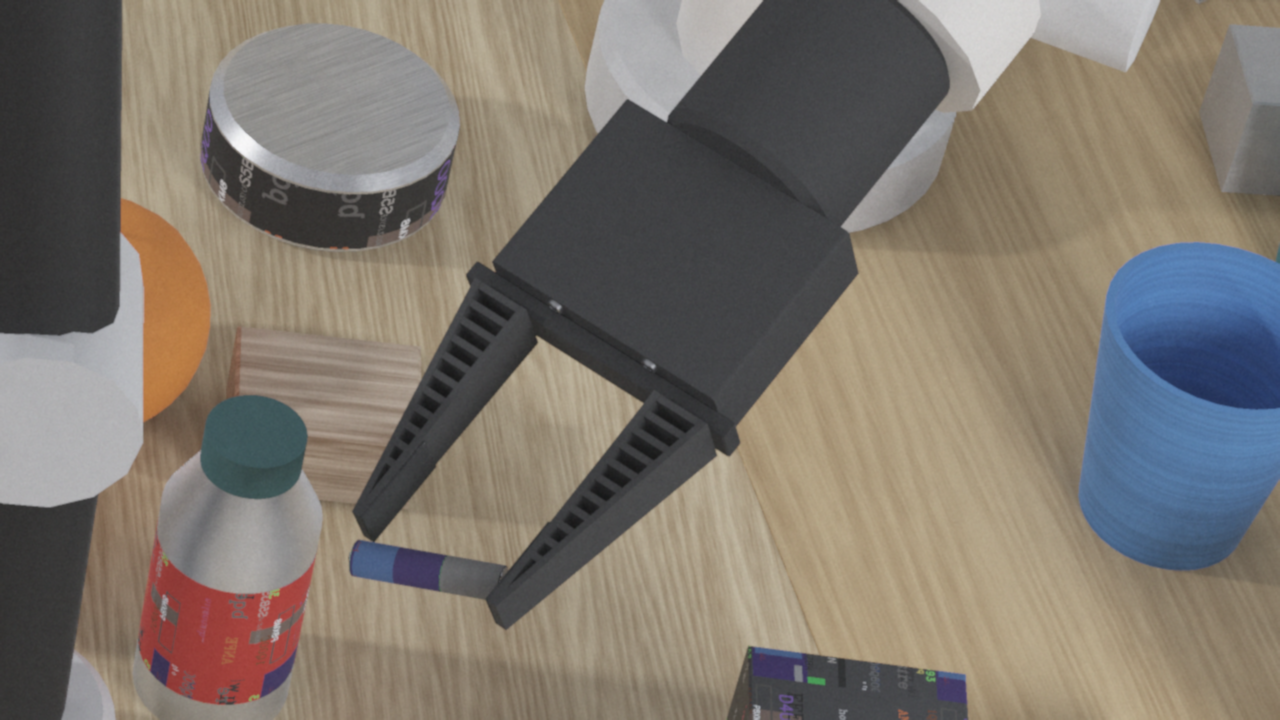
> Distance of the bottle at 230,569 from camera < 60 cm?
no
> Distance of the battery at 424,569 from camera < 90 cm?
no
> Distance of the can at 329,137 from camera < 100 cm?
no
